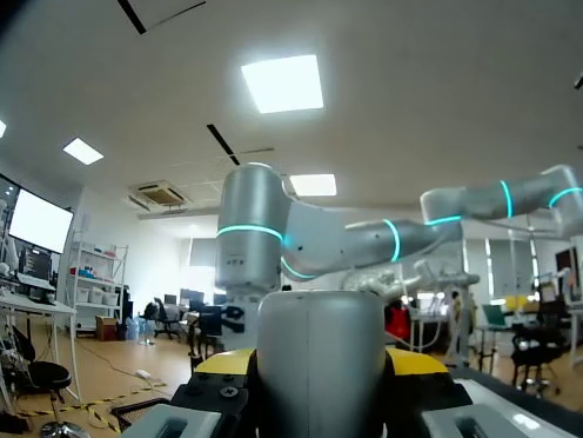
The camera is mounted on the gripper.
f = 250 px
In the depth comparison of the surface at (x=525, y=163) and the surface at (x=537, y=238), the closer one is the surface at (x=525, y=163).
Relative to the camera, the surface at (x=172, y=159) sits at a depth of 2.9m.
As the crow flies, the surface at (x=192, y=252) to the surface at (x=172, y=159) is 3.0m.
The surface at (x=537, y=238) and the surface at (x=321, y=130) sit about 4.6m from each other.
